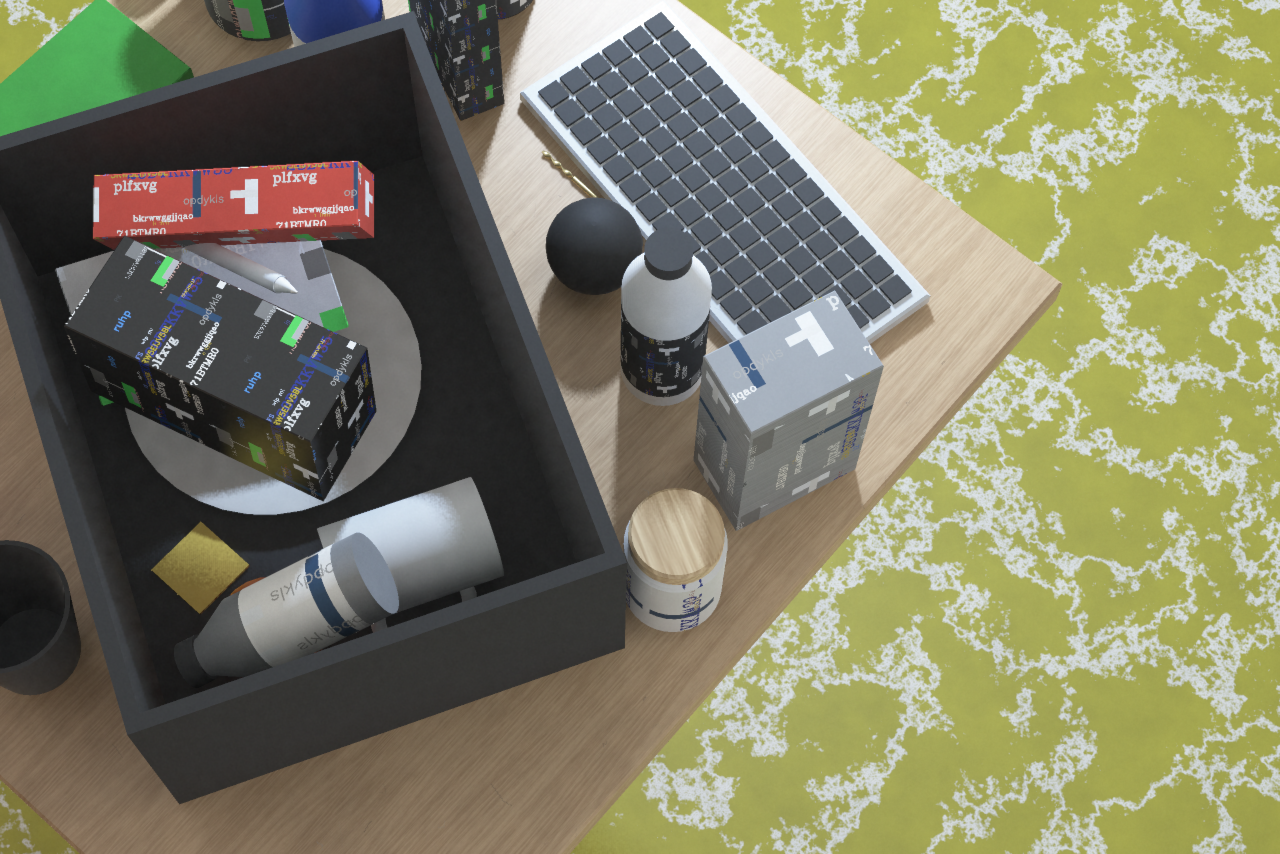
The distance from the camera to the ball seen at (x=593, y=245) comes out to 152 centimetres.
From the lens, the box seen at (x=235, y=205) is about 141 centimetres away.
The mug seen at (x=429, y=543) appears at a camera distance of 142 centimetres.
